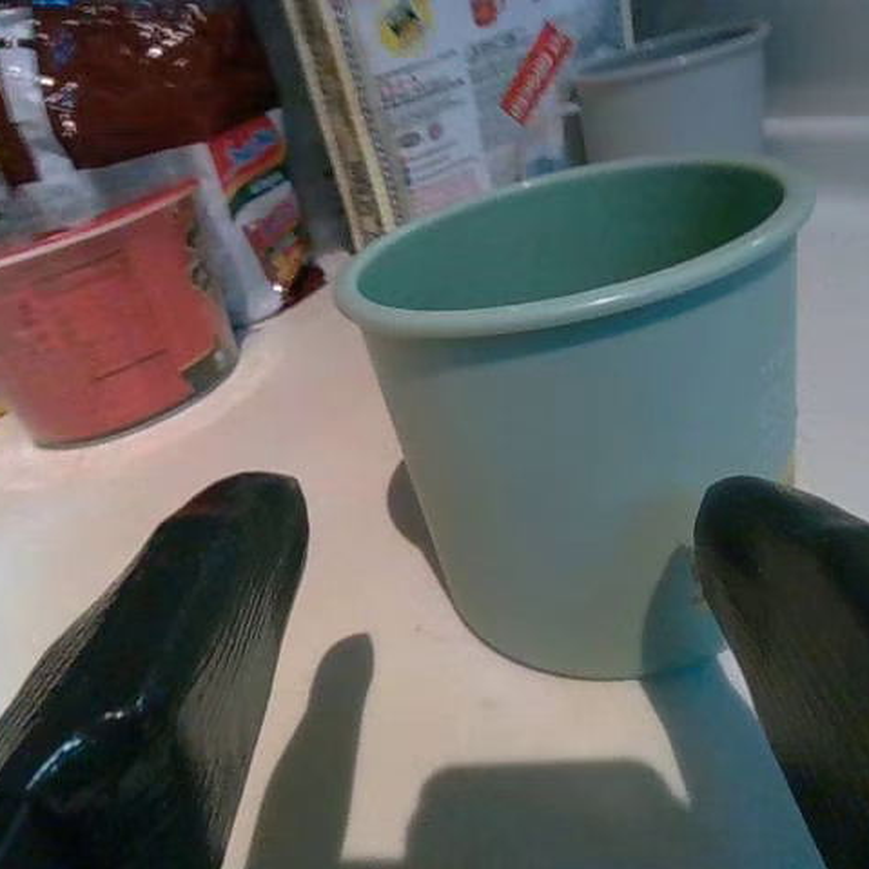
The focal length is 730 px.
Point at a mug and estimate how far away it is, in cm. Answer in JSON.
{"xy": [577, 334], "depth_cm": 10.7}
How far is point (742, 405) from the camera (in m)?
0.118
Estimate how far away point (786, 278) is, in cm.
11.5
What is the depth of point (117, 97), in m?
0.355
